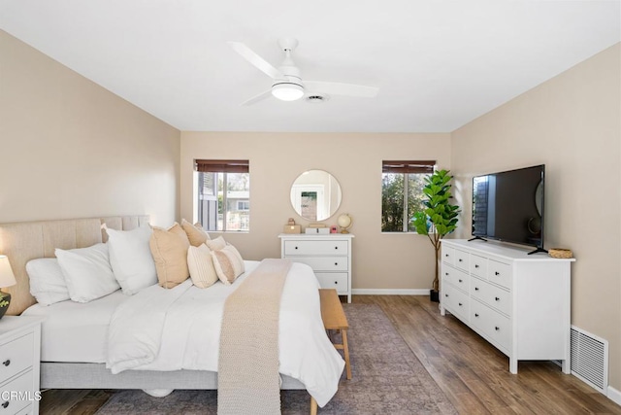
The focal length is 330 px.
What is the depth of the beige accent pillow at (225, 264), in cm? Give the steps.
Edges: (222, 247), (234, 281)
Real size ≈ 30.4 cm
Apparent size = √((234 − 222)² + (281 − 247)²) = 36 px
Distance = focal length × real size ÷ apparent size = 330 × 30.4 ÷ 36 = 278.7 cm
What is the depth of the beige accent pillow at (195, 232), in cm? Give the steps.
Edges: (183, 218), (197, 246)
Real size ≈ 32.4 cm
Apparent size = √((197 − 183)² + (246 − 218)²) = 31 px
Distance = focal length × real size ÷ apparent size = 330 × 32.4 ÷ 31 = 344.9 cm
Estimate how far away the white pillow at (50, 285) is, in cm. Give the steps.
Edges: (39, 258), (52, 304)
Real size ≈ 32.8 cm
Apparent size = √((52 − 39)² + (304 − 258)²) = 48 px
Distance = focal length × real size ÷ apparent size = 330 × 32.8 ÷ 48 = 225.5 cm
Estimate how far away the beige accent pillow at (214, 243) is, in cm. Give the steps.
Edges: (207, 246), (225, 241)
Real size ≈ 19.4 cm
Apparent size = √((225 − 207)² + (246 − 241)²) = 19 px
Distance = focal length × real size ÷ apparent size = 330 × 19.4 ÷ 19 = 336.9 cm
